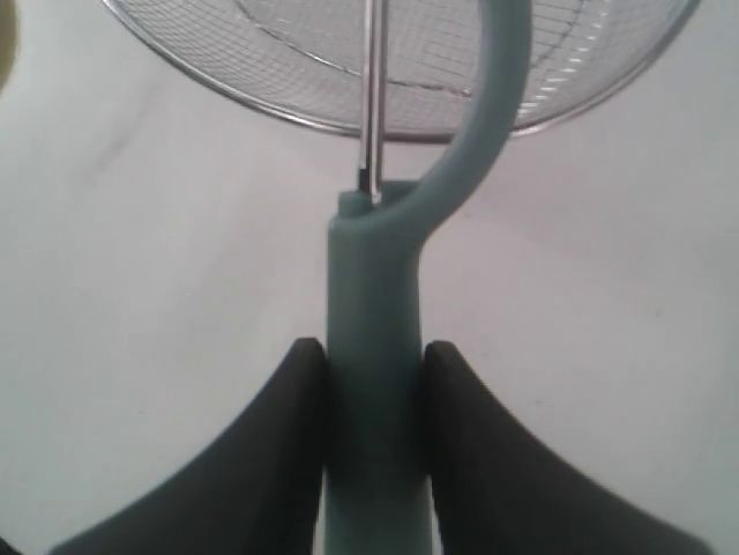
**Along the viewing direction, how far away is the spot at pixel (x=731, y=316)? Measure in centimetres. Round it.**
26cm.

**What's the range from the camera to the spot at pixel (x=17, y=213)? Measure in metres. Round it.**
0.38m.

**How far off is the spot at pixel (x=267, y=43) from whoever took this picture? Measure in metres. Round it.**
0.33m.

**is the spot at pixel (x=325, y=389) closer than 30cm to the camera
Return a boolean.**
True

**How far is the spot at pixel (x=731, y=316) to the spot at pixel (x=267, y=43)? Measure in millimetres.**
280mm.

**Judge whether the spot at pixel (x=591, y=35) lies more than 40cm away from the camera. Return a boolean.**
False

